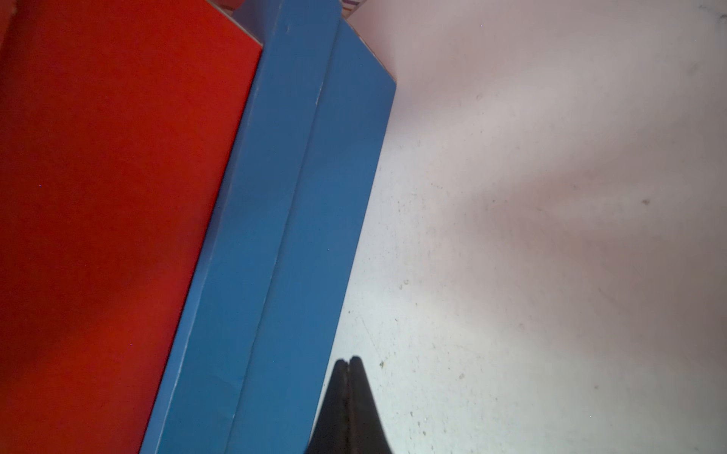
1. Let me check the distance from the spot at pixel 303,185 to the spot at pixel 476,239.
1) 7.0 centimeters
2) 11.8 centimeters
2
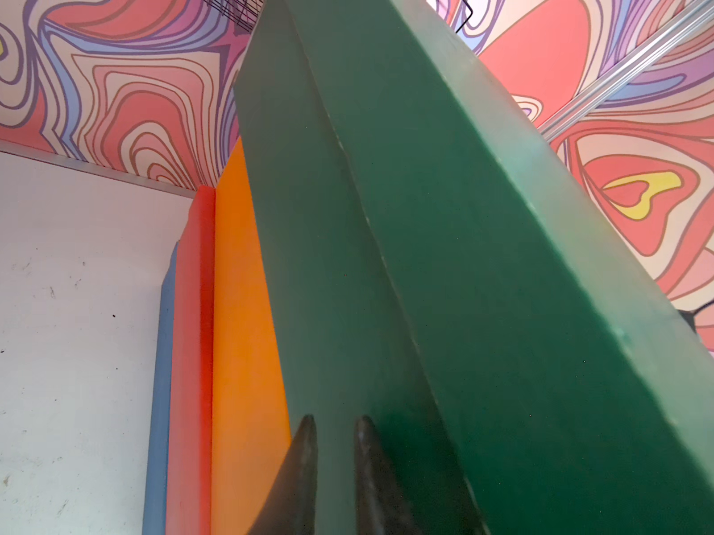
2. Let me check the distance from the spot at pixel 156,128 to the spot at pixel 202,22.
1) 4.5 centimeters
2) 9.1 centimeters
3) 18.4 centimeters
3
